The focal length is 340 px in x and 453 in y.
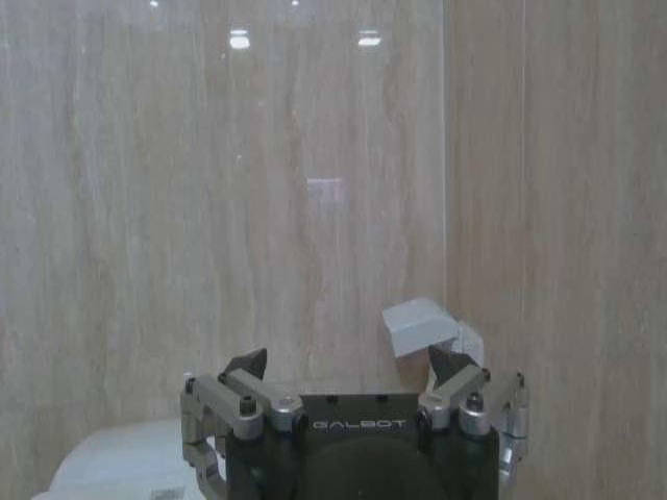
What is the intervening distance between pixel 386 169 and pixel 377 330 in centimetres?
21.0

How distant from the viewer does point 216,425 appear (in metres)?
0.152

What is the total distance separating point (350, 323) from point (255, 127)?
29.6 cm

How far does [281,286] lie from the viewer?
1.892 feet

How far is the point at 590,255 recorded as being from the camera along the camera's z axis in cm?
30.6

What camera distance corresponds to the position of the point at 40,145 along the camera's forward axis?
21.06 inches

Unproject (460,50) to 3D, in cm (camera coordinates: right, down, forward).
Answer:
(19.6, -24.2, 53.4)

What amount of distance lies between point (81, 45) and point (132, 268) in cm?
27.6

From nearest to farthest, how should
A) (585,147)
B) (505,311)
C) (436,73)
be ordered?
(585,147)
(505,311)
(436,73)

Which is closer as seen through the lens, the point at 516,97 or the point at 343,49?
the point at 516,97

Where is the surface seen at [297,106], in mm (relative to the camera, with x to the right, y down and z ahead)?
(-67, -186, 569)

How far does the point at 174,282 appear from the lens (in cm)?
56.3

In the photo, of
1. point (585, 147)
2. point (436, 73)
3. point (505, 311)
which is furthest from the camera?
point (436, 73)

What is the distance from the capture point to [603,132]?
0.292 metres

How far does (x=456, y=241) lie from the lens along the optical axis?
0.552m

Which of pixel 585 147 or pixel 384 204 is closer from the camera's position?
pixel 585 147

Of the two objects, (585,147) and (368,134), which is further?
(368,134)

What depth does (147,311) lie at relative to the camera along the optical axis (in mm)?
562

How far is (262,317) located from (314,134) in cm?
24.9

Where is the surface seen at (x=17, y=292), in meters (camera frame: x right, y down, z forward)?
(-0.519, 0.048, 0.542)

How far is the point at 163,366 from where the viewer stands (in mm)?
569

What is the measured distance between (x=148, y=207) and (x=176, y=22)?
0.757 ft

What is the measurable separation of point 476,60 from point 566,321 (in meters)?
0.303
